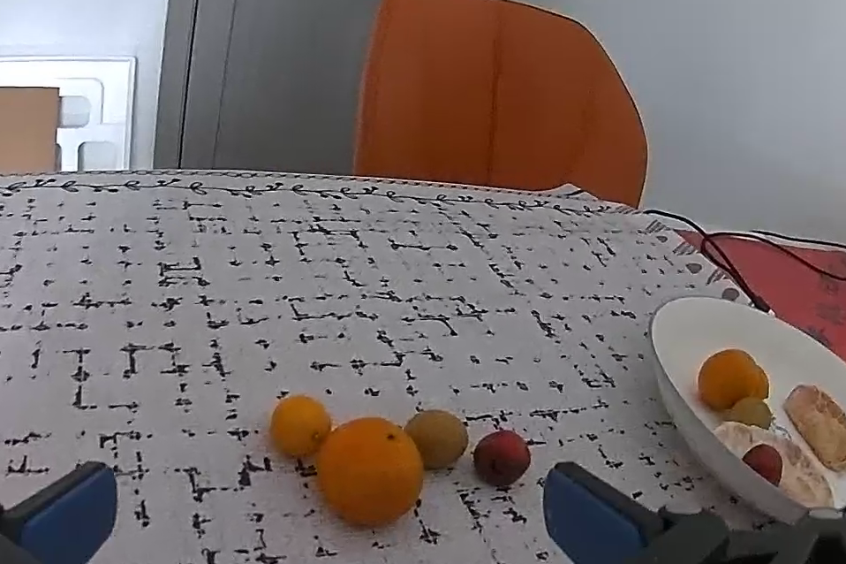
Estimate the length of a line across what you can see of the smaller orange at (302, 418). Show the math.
Real span: about 2.5 cm
Endpoints: (281, 451), (315, 400)
Span in the image = sqrt((315 - 281)^2 + (451 - 400)^2) = 61 px
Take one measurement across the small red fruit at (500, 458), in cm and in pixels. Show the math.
Real span: about 2.5 cm
Endpoints: (481, 478), (521, 437)
Span in the image = sqrt((521 - 481)^2 + (478 - 437)^2) = 57 px
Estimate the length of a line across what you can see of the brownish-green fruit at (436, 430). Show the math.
Real span: about 2.7 cm
Endpoints: (425, 410), (454, 464)
Span in the image = sqrt((454 - 425)^2 + (464 - 410)^2) = 61 px
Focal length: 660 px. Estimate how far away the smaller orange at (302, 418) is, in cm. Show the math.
Depth = focal length * real span / span in the image = 660 * 2.5 / 61 = 27.0 cm
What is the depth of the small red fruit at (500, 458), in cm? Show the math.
Depth = focal length * real span / span in the image = 660 * 2.5 / 57 = 28.9 cm
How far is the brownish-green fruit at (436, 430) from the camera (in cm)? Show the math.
Depth = focal length * real span / span in the image = 660 * 2.7 / 61 = 29.2 cm
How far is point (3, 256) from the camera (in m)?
0.355
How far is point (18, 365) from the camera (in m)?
0.283
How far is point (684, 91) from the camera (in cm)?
110.1
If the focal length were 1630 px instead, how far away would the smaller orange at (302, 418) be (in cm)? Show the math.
Depth = focal length * real span / span in the image = 1630 * 2.5 / 61 = 66.8 cm
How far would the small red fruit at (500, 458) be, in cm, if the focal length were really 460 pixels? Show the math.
Depth = focal length * real span / span in the image = 460 * 2.5 / 57 = 20.2 cm
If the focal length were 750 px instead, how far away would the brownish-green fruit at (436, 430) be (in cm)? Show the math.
Depth = focal length * real span / span in the image = 750 * 2.7 / 61 = 33.2 cm
